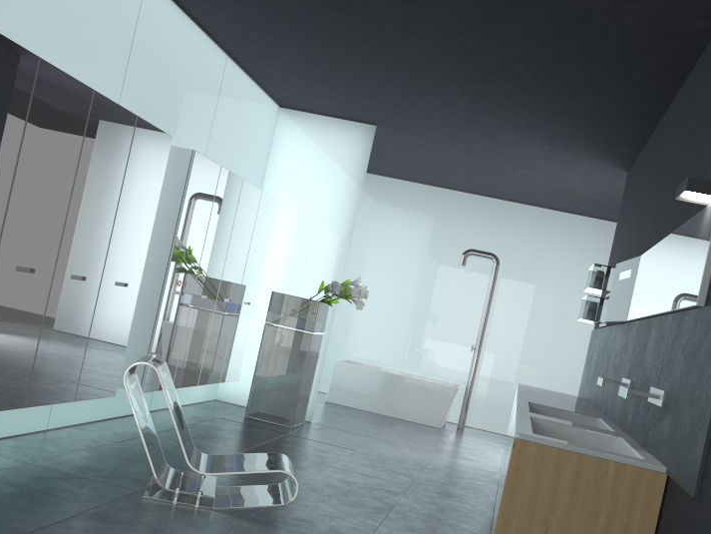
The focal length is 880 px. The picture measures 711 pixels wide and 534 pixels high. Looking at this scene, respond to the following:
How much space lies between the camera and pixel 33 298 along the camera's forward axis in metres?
5.96

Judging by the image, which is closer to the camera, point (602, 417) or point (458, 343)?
point (602, 417)

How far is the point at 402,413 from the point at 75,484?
8034 millimetres

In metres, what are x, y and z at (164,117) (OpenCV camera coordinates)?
(-1.73, -1.35, 8.23)

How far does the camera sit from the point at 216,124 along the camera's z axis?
31.0 feet

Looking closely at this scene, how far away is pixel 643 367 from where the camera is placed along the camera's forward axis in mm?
5504

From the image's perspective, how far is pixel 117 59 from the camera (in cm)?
722

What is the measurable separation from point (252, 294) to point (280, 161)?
1.85 m

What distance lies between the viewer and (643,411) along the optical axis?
5.11 metres

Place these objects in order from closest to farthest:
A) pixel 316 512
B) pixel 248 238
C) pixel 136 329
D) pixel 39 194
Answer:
pixel 39 194 < pixel 316 512 < pixel 136 329 < pixel 248 238

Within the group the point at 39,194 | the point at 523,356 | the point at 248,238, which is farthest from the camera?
the point at 523,356

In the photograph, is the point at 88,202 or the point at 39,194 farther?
the point at 88,202

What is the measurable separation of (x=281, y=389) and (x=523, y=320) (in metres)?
5.47

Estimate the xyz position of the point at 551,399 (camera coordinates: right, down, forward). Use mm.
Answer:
(1748, 1179, 7734)

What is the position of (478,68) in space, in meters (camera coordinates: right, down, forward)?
(1.08, -1.74, 7.80)

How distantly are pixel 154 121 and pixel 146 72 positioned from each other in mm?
479

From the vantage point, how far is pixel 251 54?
9156 mm

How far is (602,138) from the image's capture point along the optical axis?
9.16 meters

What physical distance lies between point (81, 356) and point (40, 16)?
2.42 m

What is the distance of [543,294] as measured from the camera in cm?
1427

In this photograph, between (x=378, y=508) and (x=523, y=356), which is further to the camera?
(x=523, y=356)

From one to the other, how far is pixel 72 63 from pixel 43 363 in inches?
85.6

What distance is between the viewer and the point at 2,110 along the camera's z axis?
527 cm
